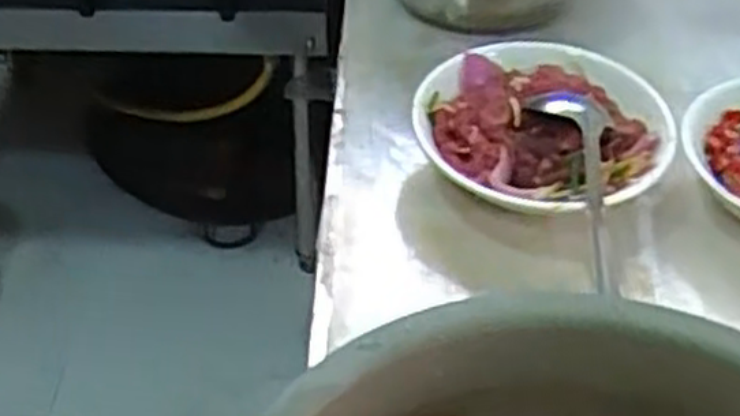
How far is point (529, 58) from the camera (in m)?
0.65
